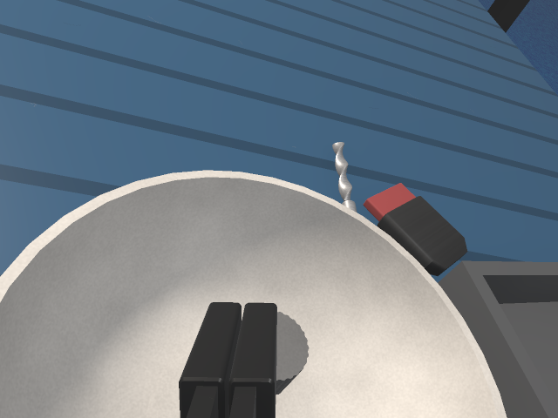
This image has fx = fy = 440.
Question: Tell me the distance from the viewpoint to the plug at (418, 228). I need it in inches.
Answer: 8.1in

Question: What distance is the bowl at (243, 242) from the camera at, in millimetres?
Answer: 153mm

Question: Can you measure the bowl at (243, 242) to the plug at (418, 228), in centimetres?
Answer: 9.4cm

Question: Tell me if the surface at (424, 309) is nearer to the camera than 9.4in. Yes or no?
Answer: yes

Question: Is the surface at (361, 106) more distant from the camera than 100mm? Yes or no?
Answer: yes

